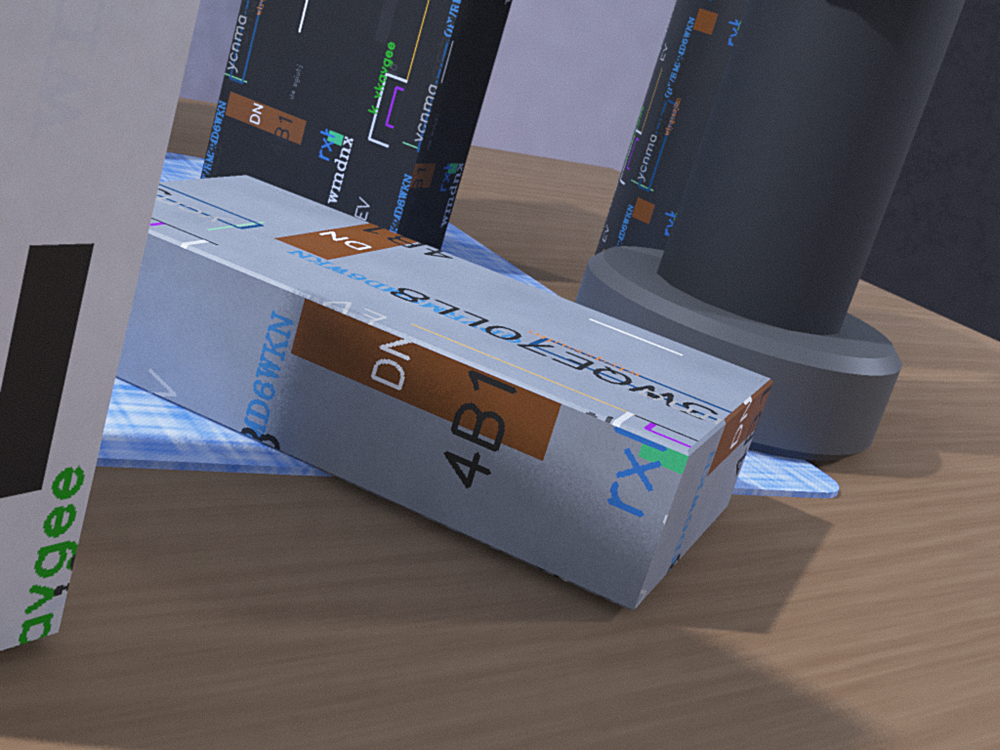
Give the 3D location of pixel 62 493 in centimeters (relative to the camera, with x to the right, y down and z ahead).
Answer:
(-6.6, 1.8, 21.6)

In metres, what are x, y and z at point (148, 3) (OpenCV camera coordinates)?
(-0.047, -0.050, 0.191)

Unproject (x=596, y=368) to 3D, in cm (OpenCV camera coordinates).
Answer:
(2.2, -0.1, 32.7)

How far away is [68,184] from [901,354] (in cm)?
52.0

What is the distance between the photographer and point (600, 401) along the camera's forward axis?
0.304 m

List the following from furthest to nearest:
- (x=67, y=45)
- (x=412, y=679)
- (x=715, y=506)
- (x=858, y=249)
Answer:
1. (x=858, y=249)
2. (x=715, y=506)
3. (x=412, y=679)
4. (x=67, y=45)

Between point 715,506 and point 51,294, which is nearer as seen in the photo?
point 51,294

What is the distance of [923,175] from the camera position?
3.527 metres

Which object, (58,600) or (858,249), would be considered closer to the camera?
(58,600)

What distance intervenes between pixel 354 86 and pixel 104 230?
322 millimetres

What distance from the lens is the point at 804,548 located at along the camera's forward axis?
37.3 cm

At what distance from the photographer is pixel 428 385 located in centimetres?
30.8

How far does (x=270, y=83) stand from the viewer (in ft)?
1.734

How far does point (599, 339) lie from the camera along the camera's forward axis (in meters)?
0.354

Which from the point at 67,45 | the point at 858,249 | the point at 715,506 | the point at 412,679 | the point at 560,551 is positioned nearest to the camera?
the point at 67,45

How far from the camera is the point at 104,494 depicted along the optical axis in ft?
0.933

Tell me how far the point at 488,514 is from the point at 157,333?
90 mm

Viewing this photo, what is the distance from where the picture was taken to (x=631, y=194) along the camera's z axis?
53.7 cm

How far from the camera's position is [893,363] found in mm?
451

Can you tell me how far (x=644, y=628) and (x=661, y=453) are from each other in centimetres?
3.8

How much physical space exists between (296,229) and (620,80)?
286.9 centimetres

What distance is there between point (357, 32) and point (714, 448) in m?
0.256

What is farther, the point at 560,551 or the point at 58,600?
the point at 560,551
